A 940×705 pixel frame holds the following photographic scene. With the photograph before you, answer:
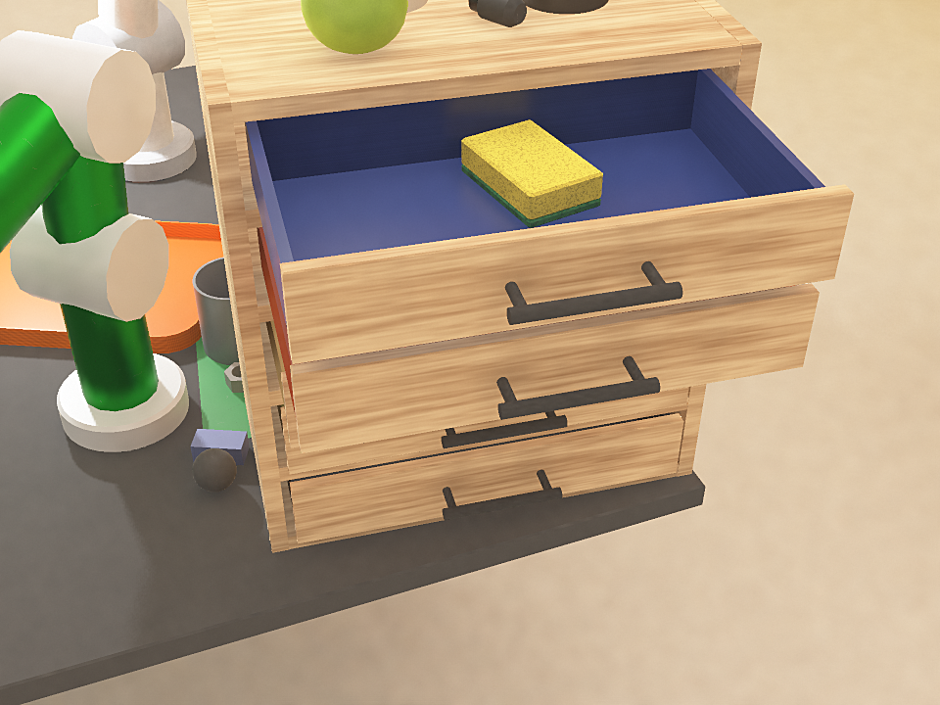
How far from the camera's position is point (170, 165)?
165.1 centimetres

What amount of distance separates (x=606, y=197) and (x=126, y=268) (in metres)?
0.476

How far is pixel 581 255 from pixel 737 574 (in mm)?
1302

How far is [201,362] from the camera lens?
1342 mm

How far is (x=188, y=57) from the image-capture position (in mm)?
3472

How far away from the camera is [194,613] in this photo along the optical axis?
106.3 cm

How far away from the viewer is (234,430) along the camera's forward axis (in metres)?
1.253

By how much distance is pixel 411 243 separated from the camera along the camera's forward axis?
855mm

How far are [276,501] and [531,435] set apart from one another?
9.48 inches

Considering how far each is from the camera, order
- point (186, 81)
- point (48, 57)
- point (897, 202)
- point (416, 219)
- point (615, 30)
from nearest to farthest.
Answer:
1. point (416, 219)
2. point (615, 30)
3. point (48, 57)
4. point (186, 81)
5. point (897, 202)

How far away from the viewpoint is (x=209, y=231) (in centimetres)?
153.2

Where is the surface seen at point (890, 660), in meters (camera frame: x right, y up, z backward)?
(0.632, -0.463, -1.800)

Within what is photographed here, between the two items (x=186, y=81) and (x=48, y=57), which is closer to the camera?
(x=48, y=57)

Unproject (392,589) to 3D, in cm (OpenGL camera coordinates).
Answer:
(-7.2, -22.0, -111.0)

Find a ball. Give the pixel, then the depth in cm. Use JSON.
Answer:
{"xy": [213, 470], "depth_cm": 115.5}

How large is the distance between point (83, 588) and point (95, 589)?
0.011m

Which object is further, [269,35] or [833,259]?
[269,35]

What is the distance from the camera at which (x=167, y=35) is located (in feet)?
5.197
